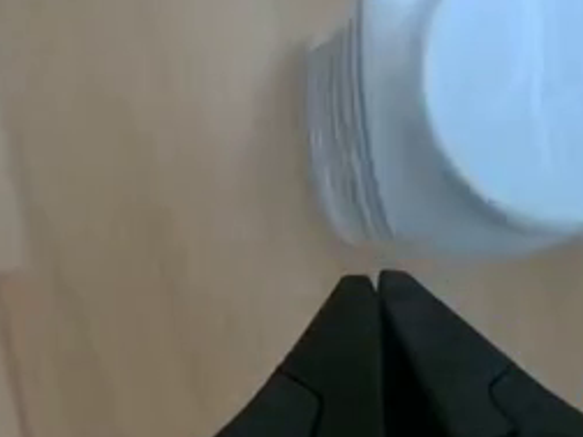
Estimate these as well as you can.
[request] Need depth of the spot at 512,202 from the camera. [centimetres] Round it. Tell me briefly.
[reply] It's 10 centimeters away.
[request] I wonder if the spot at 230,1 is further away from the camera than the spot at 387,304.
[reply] Yes
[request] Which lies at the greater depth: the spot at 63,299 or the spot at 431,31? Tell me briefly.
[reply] The spot at 63,299, by depth.
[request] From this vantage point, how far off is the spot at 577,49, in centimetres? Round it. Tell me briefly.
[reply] Roughly 10 centimeters from the viewpoint.
